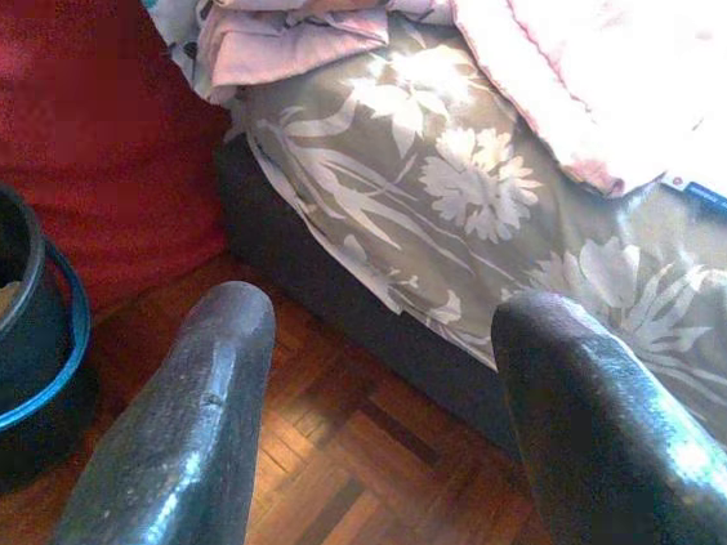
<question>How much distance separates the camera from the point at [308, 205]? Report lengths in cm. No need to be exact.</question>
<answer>59</answer>
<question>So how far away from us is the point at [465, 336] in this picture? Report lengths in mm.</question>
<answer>552</answer>
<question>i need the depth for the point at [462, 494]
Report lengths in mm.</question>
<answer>661</answer>
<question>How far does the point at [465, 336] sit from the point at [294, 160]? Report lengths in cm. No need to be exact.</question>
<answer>26</answer>
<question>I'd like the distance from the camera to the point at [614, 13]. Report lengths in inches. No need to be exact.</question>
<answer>18</answer>
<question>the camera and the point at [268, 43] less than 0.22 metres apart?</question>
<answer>No.</answer>
